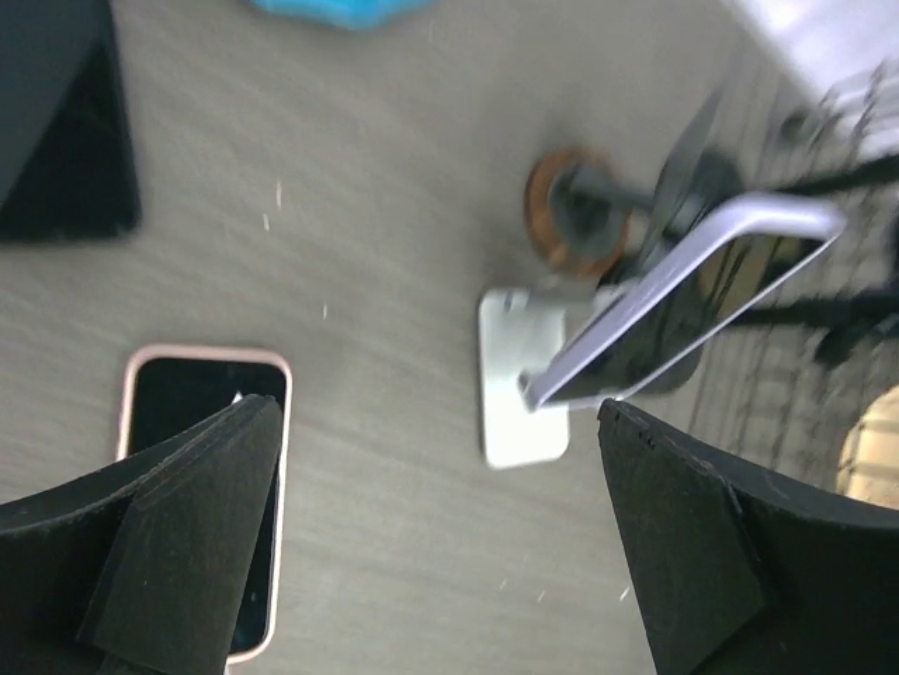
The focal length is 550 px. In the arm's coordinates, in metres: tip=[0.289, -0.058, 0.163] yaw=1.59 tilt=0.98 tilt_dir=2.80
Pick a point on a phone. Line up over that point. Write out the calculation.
Phone: pixel (179, 386)
Where the gripper would land: (295, 377)
Error right in the picture: about -0.056 m
Error up in the picture: about -0.002 m
Picture right, in the arm's axes = (cos(yaw), sin(yaw)) = (cos(1.59), sin(1.59)) = (-0.019, 1.000)
Picture up, in the arm's axes = (-sin(yaw), cos(yaw)) = (-1.000, -0.019)
Move = error right * picture right + error up * picture up = -0.056 * (-0.019, 1.000) + (-0.002) * (-1.000, -0.019) = (0.003, -0.056) m
Target = tip + move = (0.289, -0.058) + (0.003, -0.056) = (0.292, -0.114) m
Distance to move = sqrt(0.003^2 + (-0.056)^2) = 0.056 m
Already lined up (within 0.02 m)? 0.056 >= 0.02, so no
